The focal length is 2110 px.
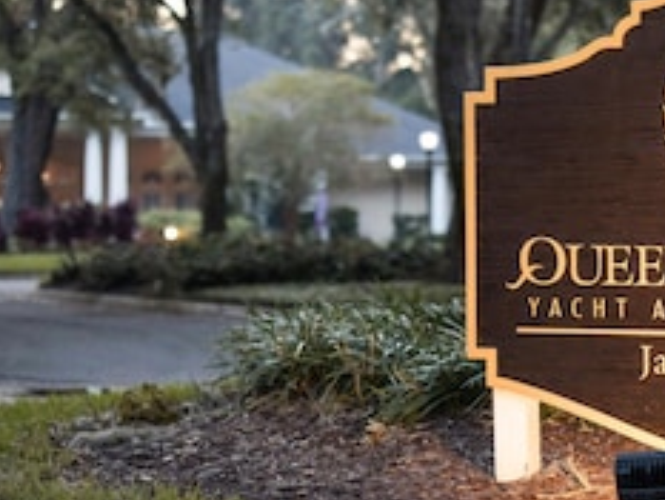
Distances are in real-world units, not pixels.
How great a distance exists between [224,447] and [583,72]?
292cm

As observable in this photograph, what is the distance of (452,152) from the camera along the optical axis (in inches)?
1127

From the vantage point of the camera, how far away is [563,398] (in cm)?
944

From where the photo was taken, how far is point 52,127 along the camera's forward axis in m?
54.6

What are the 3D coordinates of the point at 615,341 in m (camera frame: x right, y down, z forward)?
(1.26, 0.41, 9.36)

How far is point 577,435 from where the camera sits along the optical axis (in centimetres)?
1041

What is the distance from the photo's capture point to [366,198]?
6460 cm

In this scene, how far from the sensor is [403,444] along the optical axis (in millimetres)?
10533

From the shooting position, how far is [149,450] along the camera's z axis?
1117 cm

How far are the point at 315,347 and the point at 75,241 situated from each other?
3958cm

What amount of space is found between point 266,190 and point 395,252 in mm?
28548

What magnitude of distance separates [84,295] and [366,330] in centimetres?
2236

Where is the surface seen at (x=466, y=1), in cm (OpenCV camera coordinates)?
(189, -350, 2963)

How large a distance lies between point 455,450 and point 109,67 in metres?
37.1

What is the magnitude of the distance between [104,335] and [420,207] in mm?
40708

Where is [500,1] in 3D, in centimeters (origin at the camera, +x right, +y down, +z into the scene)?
(437, -646, 5455)

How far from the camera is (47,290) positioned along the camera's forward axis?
36243mm

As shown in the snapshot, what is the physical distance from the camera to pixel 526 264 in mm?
9592
